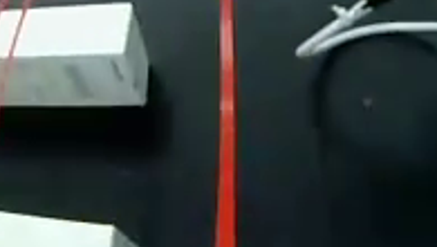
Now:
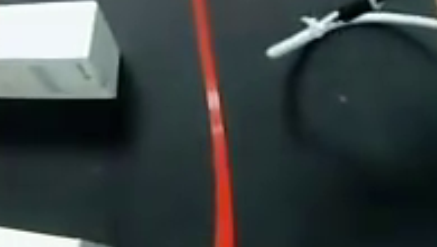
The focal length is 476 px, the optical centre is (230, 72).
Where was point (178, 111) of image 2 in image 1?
[207, 118]
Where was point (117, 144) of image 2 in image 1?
[146, 150]
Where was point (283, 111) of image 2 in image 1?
[309, 117]
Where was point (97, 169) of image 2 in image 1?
[126, 173]
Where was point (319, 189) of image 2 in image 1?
[349, 189]
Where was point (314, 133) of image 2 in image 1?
[342, 135]
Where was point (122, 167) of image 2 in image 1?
[151, 171]
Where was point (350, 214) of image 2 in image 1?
[381, 212]
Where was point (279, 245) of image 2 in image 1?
out of view
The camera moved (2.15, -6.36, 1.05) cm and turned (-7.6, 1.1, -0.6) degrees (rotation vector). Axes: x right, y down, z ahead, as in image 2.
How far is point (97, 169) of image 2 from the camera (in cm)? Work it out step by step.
In image 1: (126, 173)
Lens distortion: too large to triangulate
Estimated depth ≈ 49.0 cm
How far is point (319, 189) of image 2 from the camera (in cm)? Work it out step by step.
In image 1: (349, 189)
Lens distortion: too large to triangulate
Estimated depth ≈ 47.9 cm
